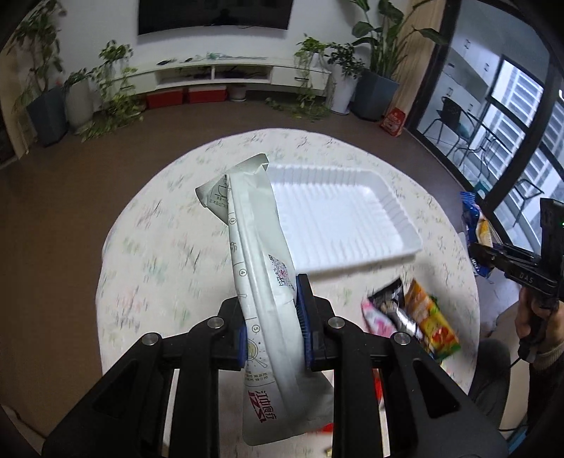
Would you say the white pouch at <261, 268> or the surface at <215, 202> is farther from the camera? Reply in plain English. The surface at <215, 202> is the farther one.
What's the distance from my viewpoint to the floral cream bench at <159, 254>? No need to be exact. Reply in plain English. 28 cm.
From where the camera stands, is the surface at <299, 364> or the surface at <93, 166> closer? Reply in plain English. The surface at <299, 364> is closest.
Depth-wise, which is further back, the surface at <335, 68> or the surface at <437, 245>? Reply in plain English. the surface at <335, 68>
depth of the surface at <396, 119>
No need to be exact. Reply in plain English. Its depth is about 179 cm.
